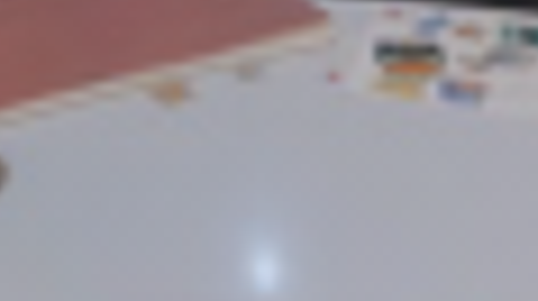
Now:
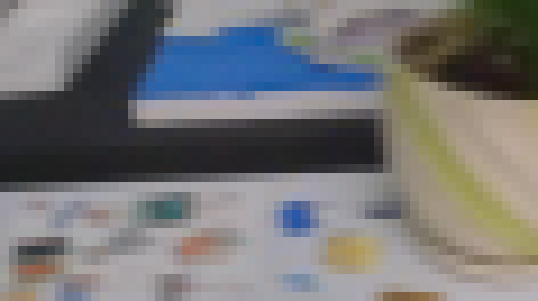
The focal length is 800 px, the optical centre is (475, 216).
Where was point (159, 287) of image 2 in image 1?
out of view
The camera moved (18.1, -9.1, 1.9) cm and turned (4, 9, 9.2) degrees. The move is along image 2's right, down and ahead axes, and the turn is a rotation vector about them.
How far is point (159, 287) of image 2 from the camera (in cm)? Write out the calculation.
In image 1: out of view, so can't triangulate
Estimated depth ~ 52.7 cm
